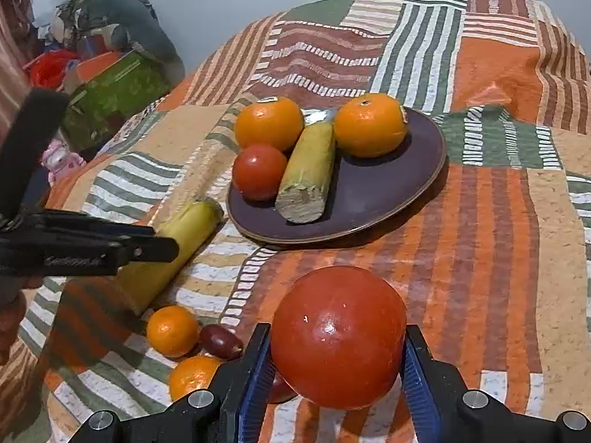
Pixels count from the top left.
In the real world, how wide is the large tomato at <339, 323>? [cm]
4.1

Which sits in front relative to the camera, the purple plate or the large tomato at <339, 323>?
large tomato

please estimate depth for the striped patchwork cloth
[cm]
17.6

